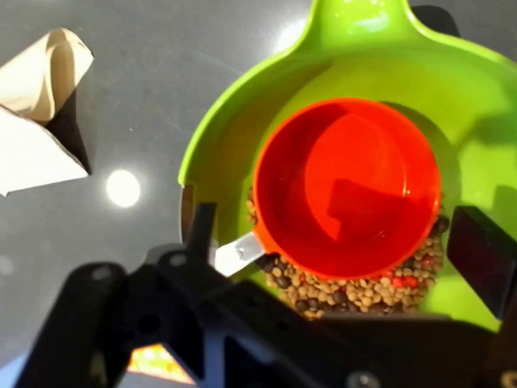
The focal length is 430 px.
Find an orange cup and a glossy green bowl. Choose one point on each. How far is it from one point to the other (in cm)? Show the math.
Orange cup: pixel (355, 175), depth ≈ 25.8 cm
Glossy green bowl: pixel (504, 98), depth ≈ 19.2 cm
Offset across the image ≈ 6.1 cm
Depth offset = 25.8 - 19.2 = 6.6 cm
Straight-line distance = √(offset across the image² + depth offset²) = √(6.1² + 6.6²) = 9.0 cm
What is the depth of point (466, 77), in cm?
19.4
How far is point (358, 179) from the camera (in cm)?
25.8
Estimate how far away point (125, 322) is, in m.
0.110
